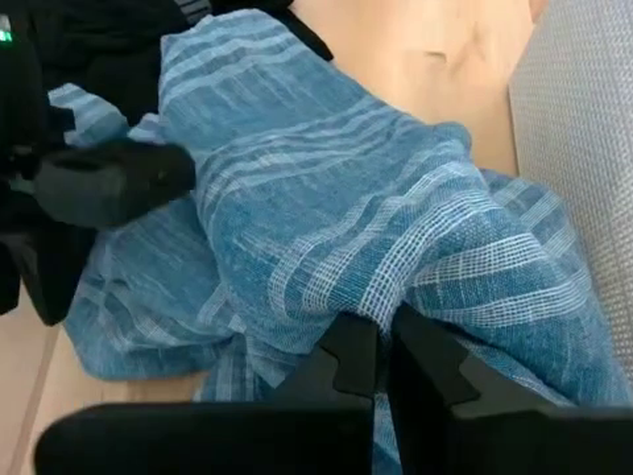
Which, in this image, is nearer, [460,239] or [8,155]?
[460,239]

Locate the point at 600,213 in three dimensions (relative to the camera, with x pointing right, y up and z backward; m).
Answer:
(0.153, 0.013, -0.220)

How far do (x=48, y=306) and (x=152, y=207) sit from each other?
0.097 m

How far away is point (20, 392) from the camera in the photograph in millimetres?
264

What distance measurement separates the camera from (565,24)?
263mm

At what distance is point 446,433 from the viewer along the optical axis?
0.194ft

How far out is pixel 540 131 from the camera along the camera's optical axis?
29.5cm

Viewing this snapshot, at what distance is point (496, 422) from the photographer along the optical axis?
0.148 ft

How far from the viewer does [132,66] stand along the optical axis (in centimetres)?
34.0

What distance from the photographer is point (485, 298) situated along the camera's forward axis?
108mm

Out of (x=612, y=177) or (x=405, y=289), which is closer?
(x=405, y=289)

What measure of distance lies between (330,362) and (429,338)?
2.1 cm

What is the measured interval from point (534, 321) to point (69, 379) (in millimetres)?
272

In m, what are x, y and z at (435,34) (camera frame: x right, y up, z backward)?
(0.110, 0.187, -0.387)

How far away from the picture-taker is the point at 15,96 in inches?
6.93

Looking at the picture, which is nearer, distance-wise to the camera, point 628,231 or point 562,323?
point 562,323

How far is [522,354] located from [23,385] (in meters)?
0.287
